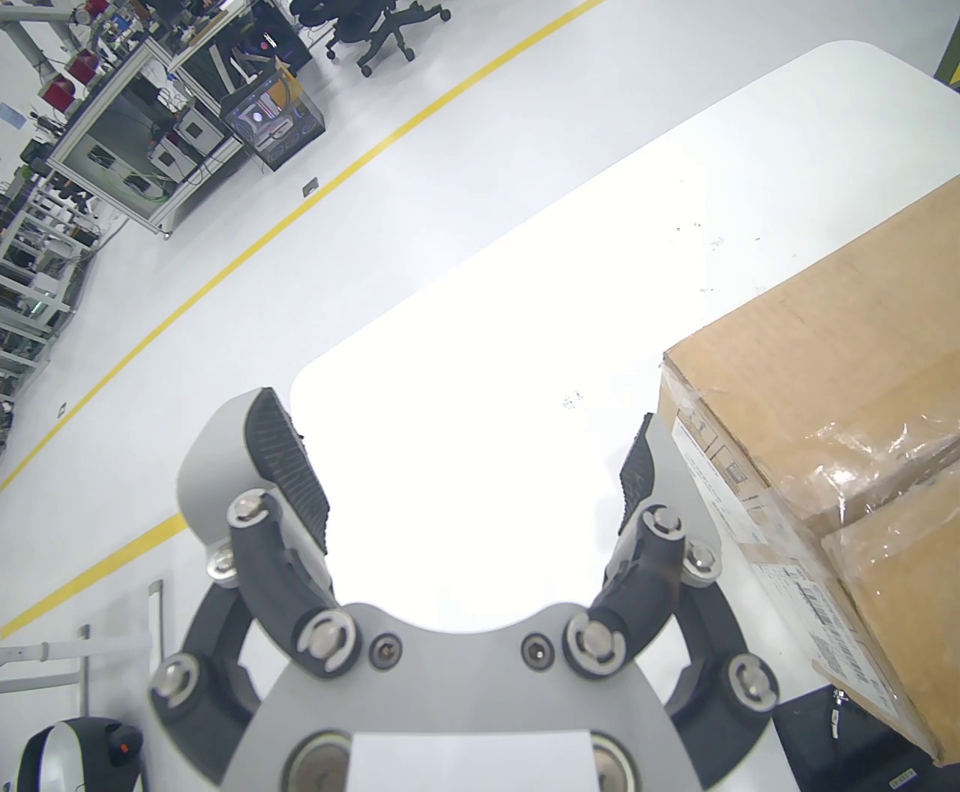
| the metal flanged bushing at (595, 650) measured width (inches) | 0.4 |
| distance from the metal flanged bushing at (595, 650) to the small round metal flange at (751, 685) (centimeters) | 3.6 |
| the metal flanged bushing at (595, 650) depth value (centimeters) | 5.8 |
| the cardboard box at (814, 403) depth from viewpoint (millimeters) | 179 |
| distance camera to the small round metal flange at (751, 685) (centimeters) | 6.3 |
